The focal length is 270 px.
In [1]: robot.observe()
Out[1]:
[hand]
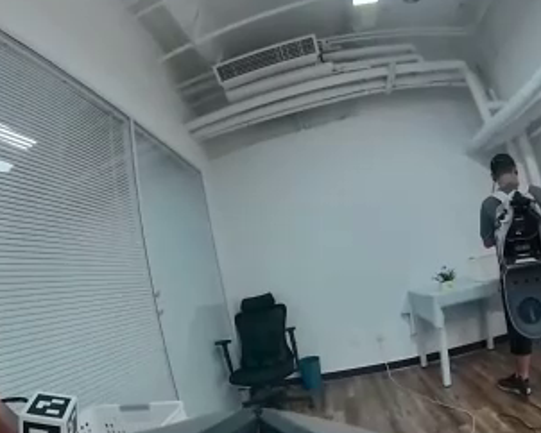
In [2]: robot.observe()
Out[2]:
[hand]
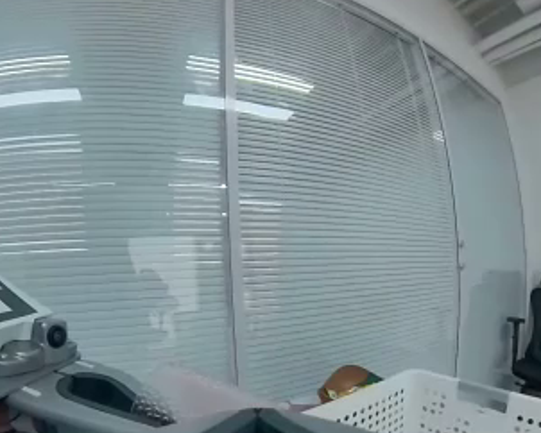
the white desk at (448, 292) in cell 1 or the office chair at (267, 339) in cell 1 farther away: office chair
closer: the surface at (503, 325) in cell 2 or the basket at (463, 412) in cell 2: basket at (463, 412) in cell 2
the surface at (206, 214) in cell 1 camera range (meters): 2.6
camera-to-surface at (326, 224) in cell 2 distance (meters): 0.9
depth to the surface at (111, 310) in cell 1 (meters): 1.1
